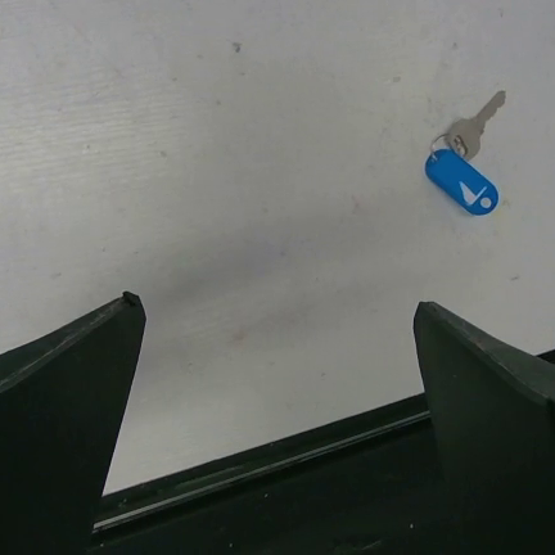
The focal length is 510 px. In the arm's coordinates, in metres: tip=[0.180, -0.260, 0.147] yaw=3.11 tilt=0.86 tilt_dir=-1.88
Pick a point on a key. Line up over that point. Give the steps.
Key: at (475, 126)
Where the gripper would land: (213, 268)
Error right in the image ≈ 0.160 m
Error up in the image ≈ 0.084 m
Image right, in the arm's axes = (cos(yaw), sin(yaw)) = (cos(3.11), sin(3.11)) = (-1.000, 0.032)
Image up, in the arm's axes = (-sin(yaw), cos(yaw)) = (-0.032, -1.000)
Move = error right × image right + error up × image up = 0.160 × (-1.000, 0.032) + 0.084 × (-0.032, -1.000) = (-0.163, -0.079) m
New position = tip + move = (0.180, -0.260) + (-0.163, -0.079) = (0.017, -0.339) m
Distance to move = √((-0.163)² + (-0.079)²) = 0.181 m
Lined up before the move (within 0.02 m)? 0.181 ≥ 0.02, so no
